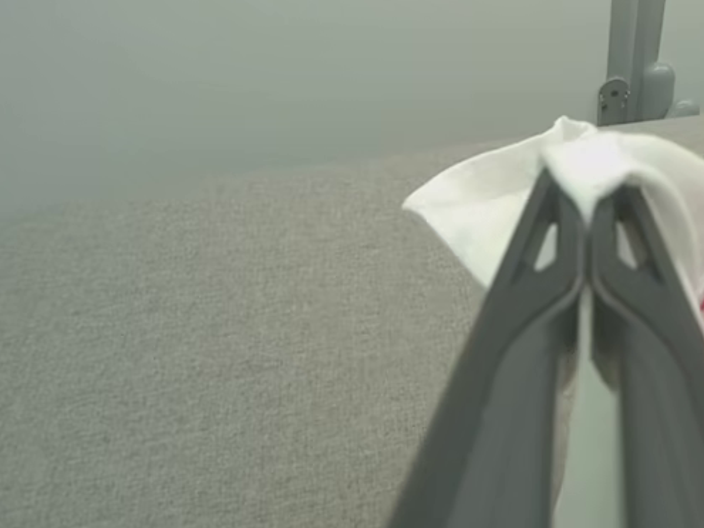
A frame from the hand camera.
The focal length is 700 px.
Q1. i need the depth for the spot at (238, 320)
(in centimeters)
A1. 36.3 cm.

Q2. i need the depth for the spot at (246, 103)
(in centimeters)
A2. 73.2 cm.

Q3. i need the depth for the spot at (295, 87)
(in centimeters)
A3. 72.0 cm.

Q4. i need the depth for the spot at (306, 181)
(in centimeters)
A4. 44.8 cm.

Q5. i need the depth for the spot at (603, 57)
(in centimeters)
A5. 69.3 cm.

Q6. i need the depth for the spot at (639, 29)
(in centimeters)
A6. 67.8 cm.

